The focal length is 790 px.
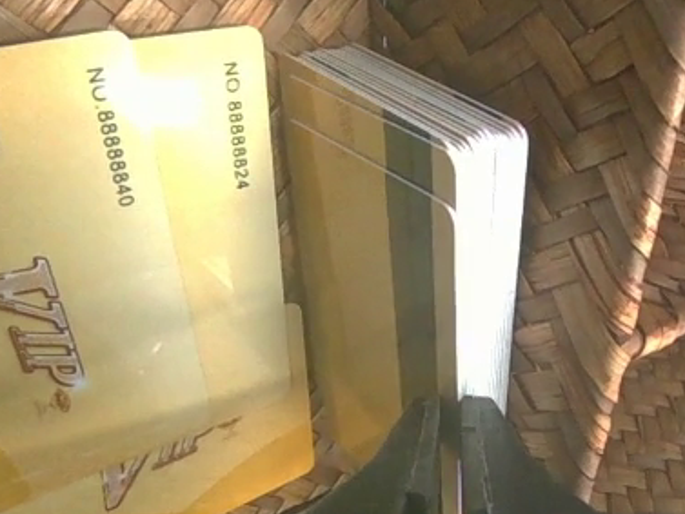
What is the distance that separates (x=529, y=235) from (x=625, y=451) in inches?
5.21

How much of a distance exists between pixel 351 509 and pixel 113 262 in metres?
0.078

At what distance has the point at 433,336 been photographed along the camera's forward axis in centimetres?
14.2

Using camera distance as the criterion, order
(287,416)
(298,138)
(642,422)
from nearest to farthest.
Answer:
1. (298,138)
2. (287,416)
3. (642,422)

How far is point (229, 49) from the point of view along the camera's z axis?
15.0cm

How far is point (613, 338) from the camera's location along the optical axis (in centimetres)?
12.8

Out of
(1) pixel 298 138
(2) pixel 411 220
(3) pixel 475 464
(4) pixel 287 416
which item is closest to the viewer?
(3) pixel 475 464

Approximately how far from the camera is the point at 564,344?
13.9 cm

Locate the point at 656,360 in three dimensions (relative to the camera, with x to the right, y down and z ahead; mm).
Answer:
(118, 38, 280)

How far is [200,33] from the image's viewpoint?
0.147m

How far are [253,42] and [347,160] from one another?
0.028 metres

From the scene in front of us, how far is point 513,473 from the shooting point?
9.8 centimetres

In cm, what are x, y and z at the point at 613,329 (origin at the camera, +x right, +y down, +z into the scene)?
(4.6, 1.2, 12.7)

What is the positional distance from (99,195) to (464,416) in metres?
0.074

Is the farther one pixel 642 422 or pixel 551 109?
pixel 642 422

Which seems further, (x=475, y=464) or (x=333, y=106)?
(x=333, y=106)

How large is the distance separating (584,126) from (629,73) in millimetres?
12

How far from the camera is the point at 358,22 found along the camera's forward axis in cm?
16.5

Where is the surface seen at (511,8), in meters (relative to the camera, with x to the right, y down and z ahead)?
(0.028, -0.041, 0.130)

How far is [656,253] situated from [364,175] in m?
0.066

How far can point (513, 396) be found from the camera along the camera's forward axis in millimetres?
156

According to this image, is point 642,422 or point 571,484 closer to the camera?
point 571,484

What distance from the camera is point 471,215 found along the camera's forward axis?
5.02 inches
